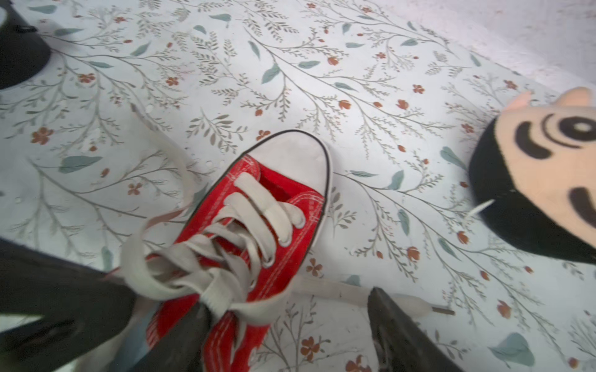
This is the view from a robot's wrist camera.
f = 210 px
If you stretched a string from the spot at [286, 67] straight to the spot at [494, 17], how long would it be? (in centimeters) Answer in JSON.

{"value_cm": 33.7}

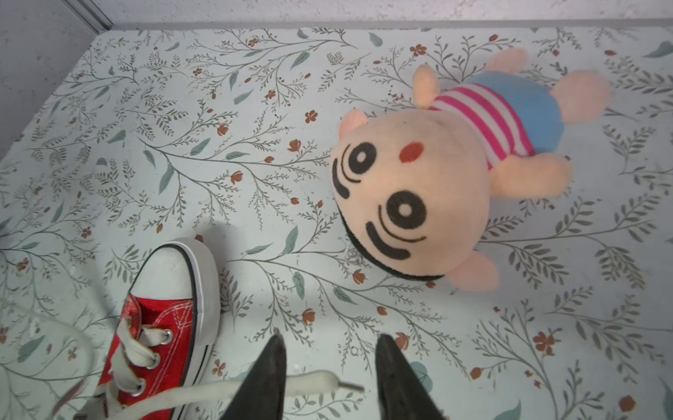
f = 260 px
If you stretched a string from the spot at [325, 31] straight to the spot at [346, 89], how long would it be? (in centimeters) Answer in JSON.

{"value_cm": 11.0}

